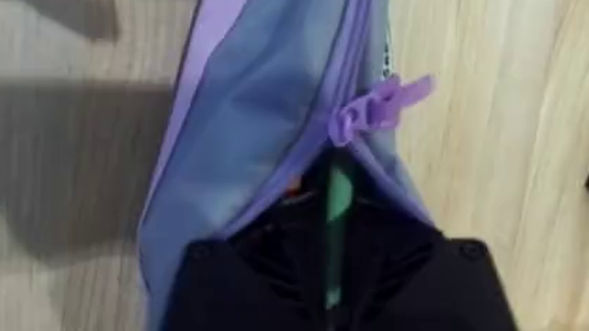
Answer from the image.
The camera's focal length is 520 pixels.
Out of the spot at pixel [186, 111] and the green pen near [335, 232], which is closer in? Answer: green pen near [335, 232]
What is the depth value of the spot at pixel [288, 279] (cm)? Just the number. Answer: 15.6
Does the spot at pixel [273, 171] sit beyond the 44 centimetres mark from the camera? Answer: no
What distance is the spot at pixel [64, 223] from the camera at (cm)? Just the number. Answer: 22.1
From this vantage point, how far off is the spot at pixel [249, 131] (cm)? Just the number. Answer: 19.0
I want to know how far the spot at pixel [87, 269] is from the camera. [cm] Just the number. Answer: 22.7
